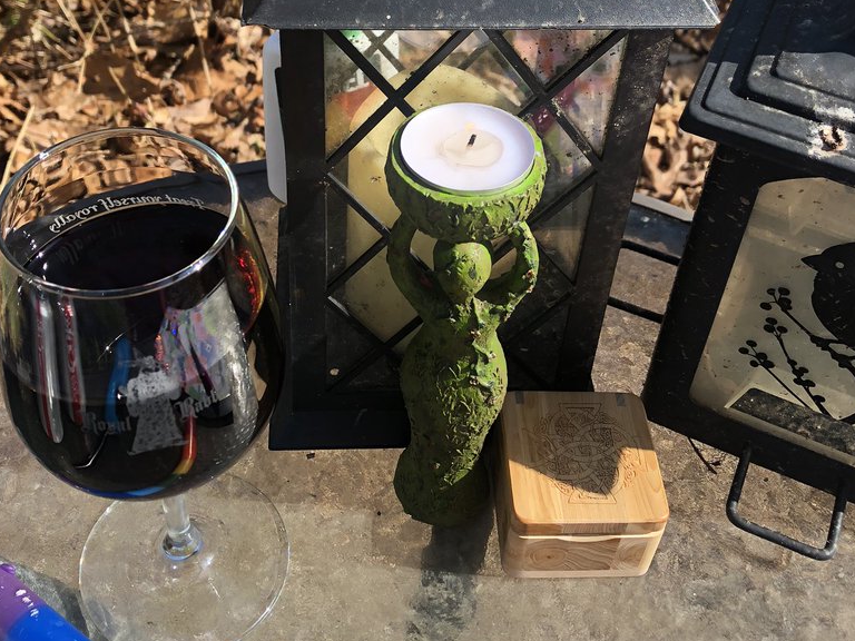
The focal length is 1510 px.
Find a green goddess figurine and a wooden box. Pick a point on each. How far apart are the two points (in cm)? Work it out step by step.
Green goddess figurine: pixel (454, 329), depth ≈ 45.3 cm
Wooden box: pixel (577, 485), depth ≈ 48.1 cm
Difference across the image ≈ 6.6 cm
Depth difference = 48.1 − 45.3 = 2.8 cm
Total distance = √(difference across the image² + depth difference²) = √(6.6² + 2.8²) = 7.2 cm
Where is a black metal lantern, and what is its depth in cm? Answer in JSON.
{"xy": [459, 2], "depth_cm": 41.7}
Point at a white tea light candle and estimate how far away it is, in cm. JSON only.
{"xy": [468, 147], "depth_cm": 43.4}
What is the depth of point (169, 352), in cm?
40.5
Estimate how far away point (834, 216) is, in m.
0.45
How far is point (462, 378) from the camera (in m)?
0.46
